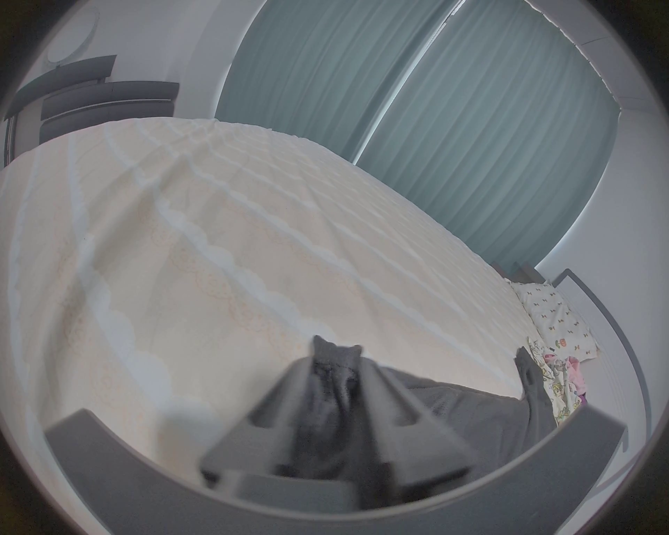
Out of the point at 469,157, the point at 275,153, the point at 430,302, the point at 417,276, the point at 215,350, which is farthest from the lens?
the point at 469,157

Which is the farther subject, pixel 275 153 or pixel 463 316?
pixel 275 153

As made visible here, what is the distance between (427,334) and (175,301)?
201 mm

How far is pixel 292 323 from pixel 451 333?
0.184 meters

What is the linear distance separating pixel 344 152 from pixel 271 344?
4.750 feet

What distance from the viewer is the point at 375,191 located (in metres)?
0.570

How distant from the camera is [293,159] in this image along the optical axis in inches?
16.05

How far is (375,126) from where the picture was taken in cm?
105.2

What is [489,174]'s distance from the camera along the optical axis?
948 mm

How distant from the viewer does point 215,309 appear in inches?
3.45

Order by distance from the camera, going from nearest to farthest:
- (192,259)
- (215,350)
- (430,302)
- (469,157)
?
(215,350) → (192,259) → (430,302) → (469,157)

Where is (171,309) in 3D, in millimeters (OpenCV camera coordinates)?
(-85, 22, 74)

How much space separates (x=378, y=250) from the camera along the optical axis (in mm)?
238

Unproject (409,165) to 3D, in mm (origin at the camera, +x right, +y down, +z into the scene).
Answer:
(539, -724, 1121)

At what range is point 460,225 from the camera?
1.208m

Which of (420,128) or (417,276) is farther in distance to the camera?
(420,128)

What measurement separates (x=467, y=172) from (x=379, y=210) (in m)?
1.168

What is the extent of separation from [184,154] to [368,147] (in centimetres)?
127.9

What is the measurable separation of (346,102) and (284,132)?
56.3 cm

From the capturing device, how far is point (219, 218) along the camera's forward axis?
13.9 centimetres

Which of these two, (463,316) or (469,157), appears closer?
(463,316)

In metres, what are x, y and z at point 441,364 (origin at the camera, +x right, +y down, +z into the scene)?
(0.098, 0.088, 0.138)

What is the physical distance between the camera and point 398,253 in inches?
10.48
